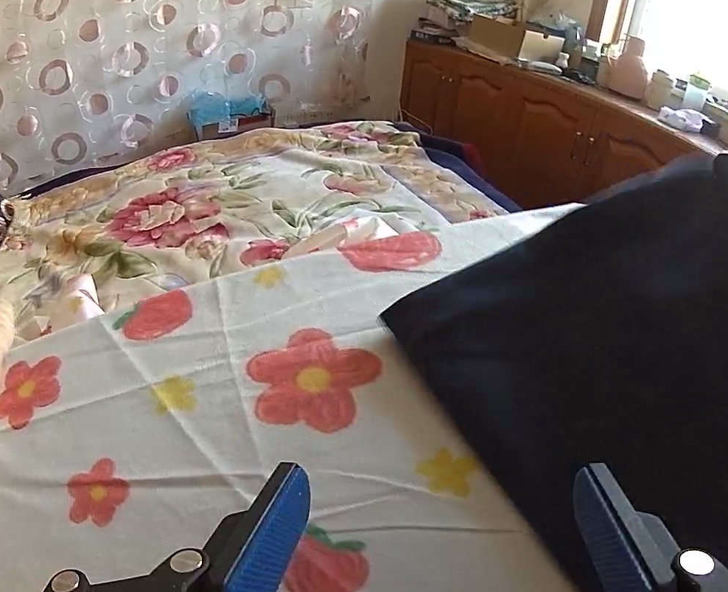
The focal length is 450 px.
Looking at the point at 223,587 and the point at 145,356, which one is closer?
the point at 223,587

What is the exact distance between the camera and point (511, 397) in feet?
0.629

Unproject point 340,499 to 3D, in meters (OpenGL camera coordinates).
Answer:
(-0.012, -0.080, -0.169)

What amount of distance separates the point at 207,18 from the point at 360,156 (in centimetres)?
104.1

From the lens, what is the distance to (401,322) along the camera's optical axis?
0.233m

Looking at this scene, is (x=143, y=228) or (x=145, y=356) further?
(x=143, y=228)

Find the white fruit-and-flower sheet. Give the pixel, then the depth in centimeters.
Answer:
[217, 422], 19.7 centimeters

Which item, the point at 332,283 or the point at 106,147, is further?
the point at 106,147

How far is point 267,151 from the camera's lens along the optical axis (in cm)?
115.2

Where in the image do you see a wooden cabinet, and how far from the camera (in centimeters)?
(571, 127), 129.4 centimeters

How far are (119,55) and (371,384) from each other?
182.0 cm

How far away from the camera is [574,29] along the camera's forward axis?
1.471 metres

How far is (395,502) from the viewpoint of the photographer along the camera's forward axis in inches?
6.63

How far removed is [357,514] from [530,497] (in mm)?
71

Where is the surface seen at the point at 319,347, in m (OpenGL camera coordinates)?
(-0.023, -0.026, -0.236)

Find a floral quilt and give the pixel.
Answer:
(247,201)

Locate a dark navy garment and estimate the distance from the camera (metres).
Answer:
(659, 363), 0.167 metres

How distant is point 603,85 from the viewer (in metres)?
1.380

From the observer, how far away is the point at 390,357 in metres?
0.231

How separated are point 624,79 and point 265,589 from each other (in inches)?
68.27

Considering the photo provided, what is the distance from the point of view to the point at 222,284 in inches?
10.89
